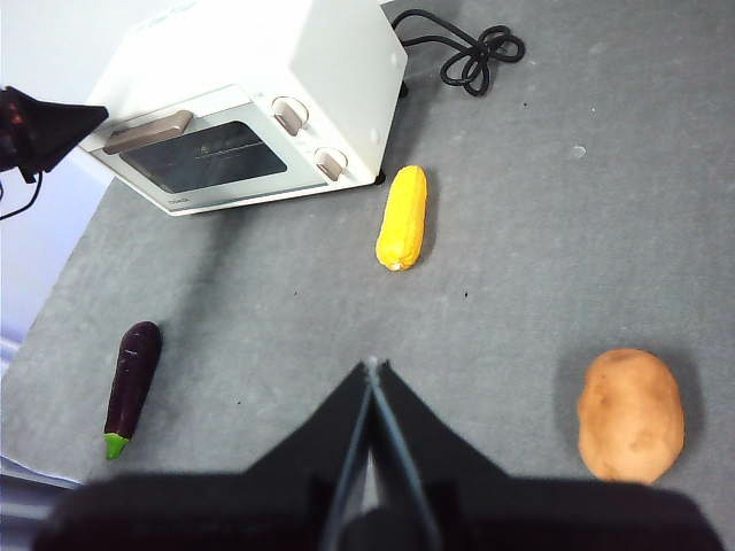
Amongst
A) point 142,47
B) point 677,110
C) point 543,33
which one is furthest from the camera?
point 142,47

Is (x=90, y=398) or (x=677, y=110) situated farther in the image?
(x=90, y=398)

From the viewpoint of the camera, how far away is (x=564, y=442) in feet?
1.290

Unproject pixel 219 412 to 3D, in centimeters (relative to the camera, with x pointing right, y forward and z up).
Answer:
(-17.4, 57.5, -15.4)

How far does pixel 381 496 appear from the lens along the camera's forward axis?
0.385 ft

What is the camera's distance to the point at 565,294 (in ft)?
1.465

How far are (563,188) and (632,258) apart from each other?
0.329 ft

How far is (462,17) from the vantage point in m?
0.704

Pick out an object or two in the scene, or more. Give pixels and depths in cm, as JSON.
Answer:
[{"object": "potato", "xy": [631, 417], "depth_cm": 32.5}, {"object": "yellow corn cob", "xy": [402, 217], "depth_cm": 53.2}, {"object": "purple eggplant", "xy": [132, 385], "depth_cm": 63.0}, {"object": "dark grey table", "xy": [505, 230], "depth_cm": 50.7}]

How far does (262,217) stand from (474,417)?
1.360 feet

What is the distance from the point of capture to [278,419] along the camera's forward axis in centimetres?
53.3

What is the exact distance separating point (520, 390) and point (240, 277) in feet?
1.291

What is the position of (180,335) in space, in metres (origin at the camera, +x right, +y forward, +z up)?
(-0.253, 0.671, -0.080)

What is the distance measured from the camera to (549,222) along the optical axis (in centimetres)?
48.7

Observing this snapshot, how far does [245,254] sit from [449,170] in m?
0.293

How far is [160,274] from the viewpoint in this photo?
76.3 centimetres

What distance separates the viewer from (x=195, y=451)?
565 mm

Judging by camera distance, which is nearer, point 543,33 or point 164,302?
point 543,33
